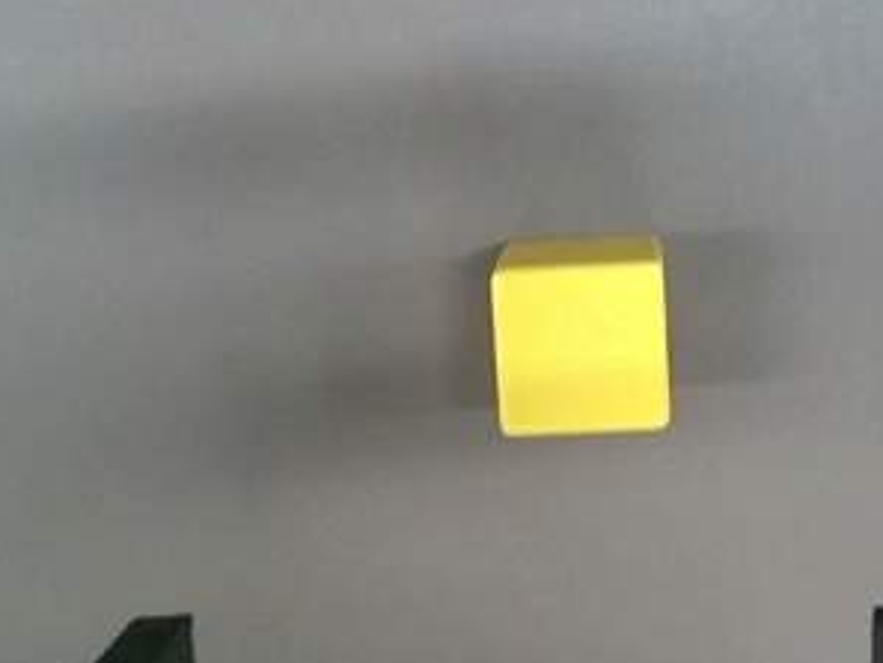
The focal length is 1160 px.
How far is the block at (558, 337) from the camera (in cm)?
33.0
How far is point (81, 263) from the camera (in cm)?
37.5
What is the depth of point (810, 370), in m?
0.378
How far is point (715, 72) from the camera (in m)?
0.364
